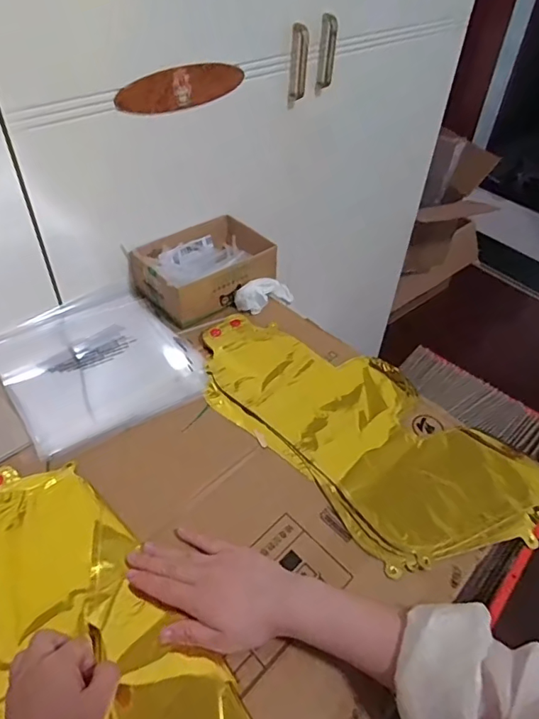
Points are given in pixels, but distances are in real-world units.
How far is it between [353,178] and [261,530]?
3.776ft

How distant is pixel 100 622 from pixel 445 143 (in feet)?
5.164

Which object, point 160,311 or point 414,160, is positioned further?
point 414,160

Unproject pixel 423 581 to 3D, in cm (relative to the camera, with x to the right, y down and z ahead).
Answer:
(14.9, 21.4, 49.1)

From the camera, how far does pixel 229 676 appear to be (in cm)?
42.6

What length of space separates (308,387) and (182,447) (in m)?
0.173

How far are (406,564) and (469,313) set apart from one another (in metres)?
1.777

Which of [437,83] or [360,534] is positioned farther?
[437,83]

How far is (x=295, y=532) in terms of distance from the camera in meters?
0.518

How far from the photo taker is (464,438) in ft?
2.016

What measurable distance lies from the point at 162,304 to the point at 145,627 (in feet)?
1.393

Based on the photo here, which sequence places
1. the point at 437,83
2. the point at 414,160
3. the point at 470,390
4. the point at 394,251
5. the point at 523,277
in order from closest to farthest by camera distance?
the point at 470,390 < the point at 437,83 < the point at 414,160 < the point at 394,251 < the point at 523,277

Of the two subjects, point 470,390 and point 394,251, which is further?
point 394,251

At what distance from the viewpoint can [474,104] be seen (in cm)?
190.0

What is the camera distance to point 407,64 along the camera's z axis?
1142 mm

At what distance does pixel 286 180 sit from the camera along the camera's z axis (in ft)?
4.831

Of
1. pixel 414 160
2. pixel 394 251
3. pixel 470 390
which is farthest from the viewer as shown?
pixel 394 251

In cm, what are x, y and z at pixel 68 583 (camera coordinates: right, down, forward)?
(-18.5, 20.6, 47.4)

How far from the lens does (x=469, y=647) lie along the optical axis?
14.63 inches

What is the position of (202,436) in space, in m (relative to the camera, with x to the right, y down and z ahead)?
(-0.079, 0.091, 0.599)

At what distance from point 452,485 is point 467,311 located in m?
1.682

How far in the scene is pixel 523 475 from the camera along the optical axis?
58.0cm

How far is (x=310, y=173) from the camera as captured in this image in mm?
1445
